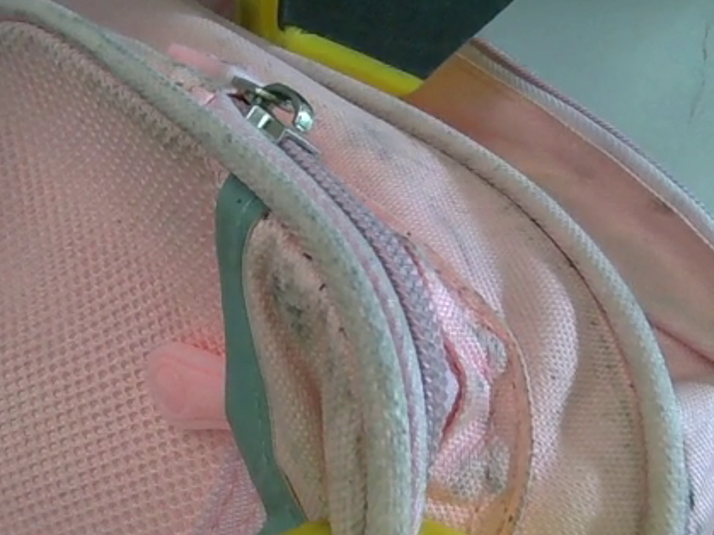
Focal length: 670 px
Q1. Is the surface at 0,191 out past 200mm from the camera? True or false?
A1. False.

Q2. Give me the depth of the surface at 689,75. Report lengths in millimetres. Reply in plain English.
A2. That's 240mm.

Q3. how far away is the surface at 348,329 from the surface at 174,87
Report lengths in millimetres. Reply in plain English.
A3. Looks like 48mm.

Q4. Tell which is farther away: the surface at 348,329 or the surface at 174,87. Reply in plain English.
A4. Looks like the surface at 174,87.

